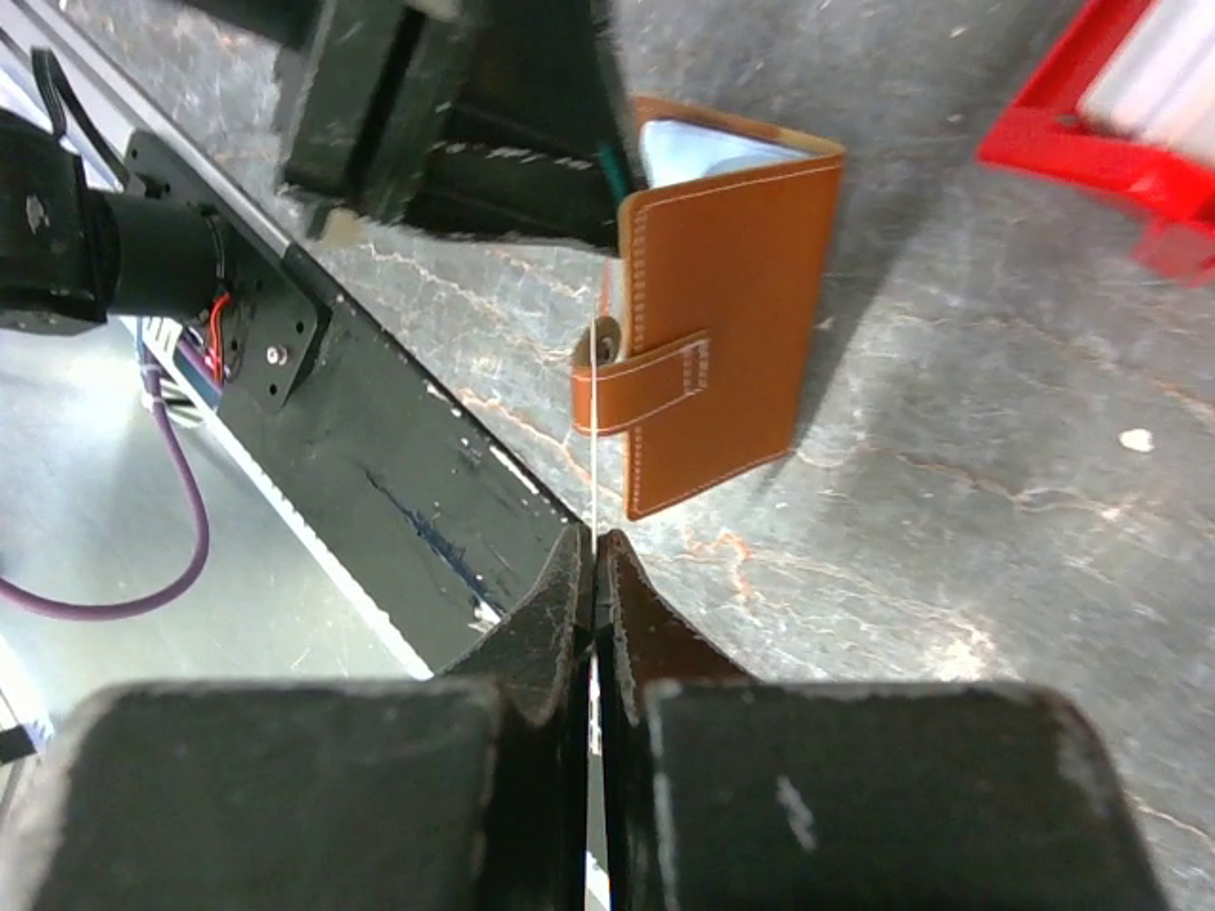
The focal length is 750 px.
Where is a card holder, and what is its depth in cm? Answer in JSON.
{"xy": [703, 369], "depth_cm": 21.7}
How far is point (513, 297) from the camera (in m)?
0.325
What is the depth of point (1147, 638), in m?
0.221
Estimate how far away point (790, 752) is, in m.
0.032
